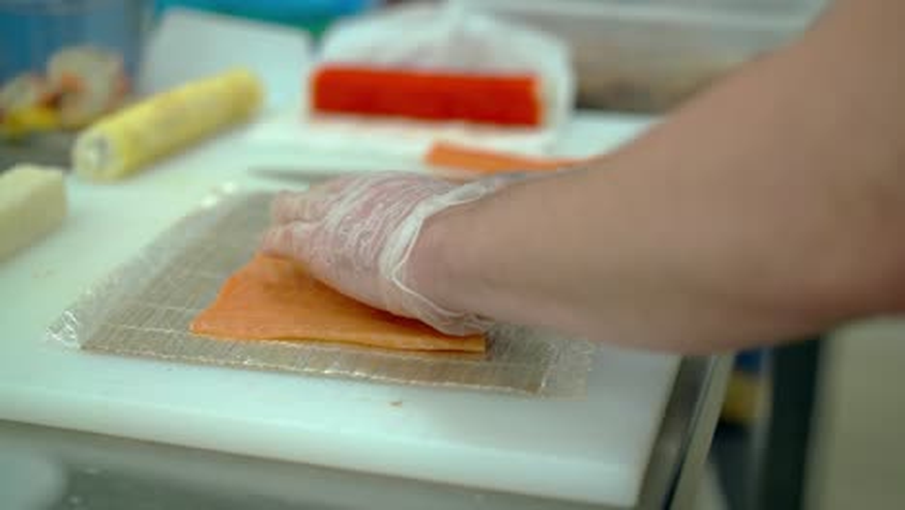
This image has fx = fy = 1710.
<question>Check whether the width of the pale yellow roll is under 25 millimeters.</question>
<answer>No</answer>
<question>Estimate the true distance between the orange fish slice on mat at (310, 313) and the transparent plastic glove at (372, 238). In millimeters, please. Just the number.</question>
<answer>58</answer>
